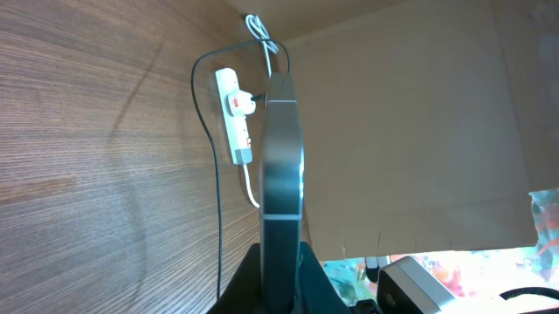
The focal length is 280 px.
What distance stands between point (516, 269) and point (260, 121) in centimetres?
214.8

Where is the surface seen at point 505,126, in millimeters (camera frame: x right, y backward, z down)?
(643, -800, -91)

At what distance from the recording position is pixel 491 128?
81.0 cm

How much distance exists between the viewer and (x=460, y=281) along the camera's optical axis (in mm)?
2002

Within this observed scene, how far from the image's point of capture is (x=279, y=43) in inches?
37.08

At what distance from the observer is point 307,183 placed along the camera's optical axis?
99.4 centimetres

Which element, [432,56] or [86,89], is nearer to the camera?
[86,89]

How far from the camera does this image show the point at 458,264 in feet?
6.564

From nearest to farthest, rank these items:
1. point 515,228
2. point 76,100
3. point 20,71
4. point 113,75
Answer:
point 20,71 → point 76,100 → point 113,75 → point 515,228

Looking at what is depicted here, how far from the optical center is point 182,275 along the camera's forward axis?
41.1 centimetres

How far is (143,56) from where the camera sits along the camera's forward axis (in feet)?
1.352

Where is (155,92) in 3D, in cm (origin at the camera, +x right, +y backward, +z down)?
(-18.7, -42.4, -9.8)

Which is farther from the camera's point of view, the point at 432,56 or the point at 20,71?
the point at 432,56

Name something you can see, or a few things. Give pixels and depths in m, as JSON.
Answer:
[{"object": "cardboard wall", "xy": [419, 131], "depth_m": 0.868}]

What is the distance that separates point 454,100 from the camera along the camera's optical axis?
832 mm

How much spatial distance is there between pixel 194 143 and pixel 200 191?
8.4 cm

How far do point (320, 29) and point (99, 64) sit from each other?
2.473 ft

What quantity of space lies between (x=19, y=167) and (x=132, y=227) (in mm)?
133
